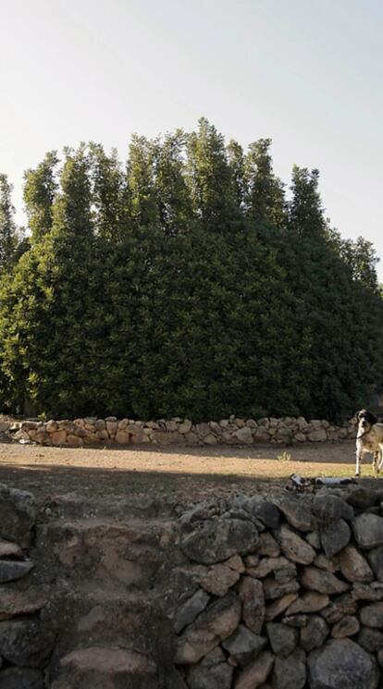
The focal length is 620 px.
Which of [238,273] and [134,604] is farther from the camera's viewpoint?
[238,273]

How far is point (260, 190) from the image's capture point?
18.8m

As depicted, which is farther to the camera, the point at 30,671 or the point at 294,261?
the point at 294,261

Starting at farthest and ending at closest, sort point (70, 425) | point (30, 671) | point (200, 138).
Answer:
point (200, 138), point (70, 425), point (30, 671)

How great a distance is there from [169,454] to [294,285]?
20.7ft

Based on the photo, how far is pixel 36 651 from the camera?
6.20 meters

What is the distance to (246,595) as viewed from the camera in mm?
6512

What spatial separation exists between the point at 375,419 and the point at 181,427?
598 cm

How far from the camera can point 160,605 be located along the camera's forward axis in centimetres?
640

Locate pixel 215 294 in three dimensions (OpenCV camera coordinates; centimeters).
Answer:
(59, -126, 1566)

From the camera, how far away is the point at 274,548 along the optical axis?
22.1 feet

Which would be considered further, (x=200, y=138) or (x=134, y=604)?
(x=200, y=138)

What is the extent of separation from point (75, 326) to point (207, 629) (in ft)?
32.2

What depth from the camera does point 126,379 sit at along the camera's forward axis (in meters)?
15.0

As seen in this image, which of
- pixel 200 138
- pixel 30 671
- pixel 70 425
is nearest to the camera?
pixel 30 671

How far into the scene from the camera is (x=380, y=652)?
22.0 feet

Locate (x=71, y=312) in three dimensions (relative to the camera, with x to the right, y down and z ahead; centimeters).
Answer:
(-292, -79, 1520)

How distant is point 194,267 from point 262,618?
34.9 ft

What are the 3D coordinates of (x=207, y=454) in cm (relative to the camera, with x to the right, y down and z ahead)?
(34, 229, 1295)

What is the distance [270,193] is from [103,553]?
14.5 metres

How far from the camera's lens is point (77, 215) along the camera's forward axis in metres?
16.4

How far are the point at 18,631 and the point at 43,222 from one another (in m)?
13.3

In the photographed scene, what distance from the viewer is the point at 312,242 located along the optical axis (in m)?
18.1
